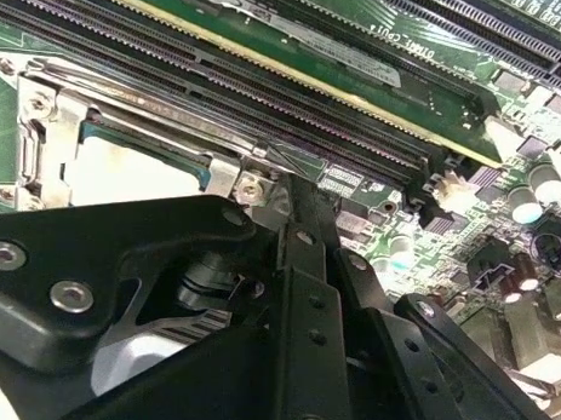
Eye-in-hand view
<question>The cpu at (130, 171) — depth?</question>
<answer>~15.7 cm</answer>
<question>Can you tell how far the point at (532, 220) is from the camera?</question>
<answer>~14.9 cm</answer>
<question>how far away is the point at (491, 92) from the cpu at (130, 171)</question>
<answer>~11.1 cm</answer>
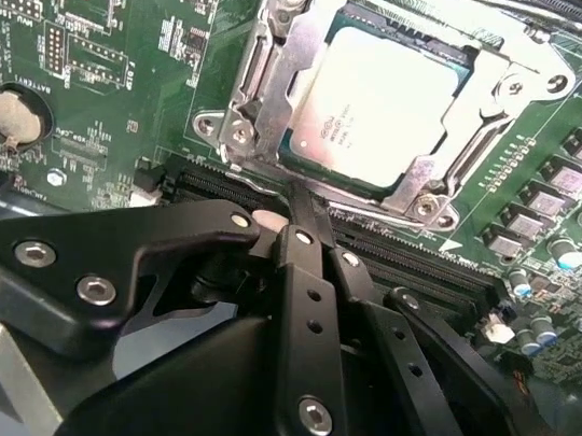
<question>The socket at (251, 95) — depth?</question>
<answer>~13.7 cm</answer>
<question>Can you tell how far the point at (122, 50) is from the camera?</question>
<answer>~13.8 cm</answer>
<question>how far away is the point at (219, 291) from the socket at (251, 95)</question>
<answer>~6.5 cm</answer>
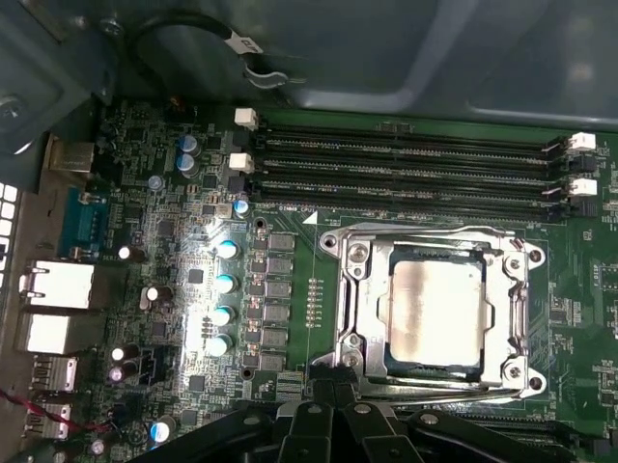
<question>The cpu at (433, 313) — depth?</question>
<answer>~16.5 cm</answer>
<question>Can you tell how far the dark metal-framed socket at (352, 289) is from the camera?</question>
<answer>~16.9 cm</answer>
<question>how far away is the cpu at (433, 313) from the dark metal-framed socket at (352, 289)</question>
<answer>~3.6 cm</answer>
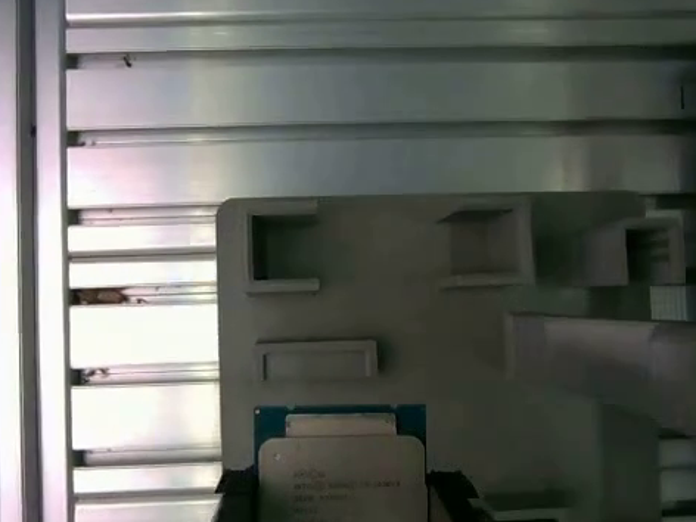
<question>The grey tray at (426, 336) — depth?</question>
<answer>~28.9 cm</answer>
<question>Can you tell how far the slatted table at (353, 99) is from the camera?</question>
<answer>~29.8 cm</answer>
<question>how far away is the cpu at (341, 491) from the slatted table at (353, 99)</question>
<answer>~20.9 cm</answer>
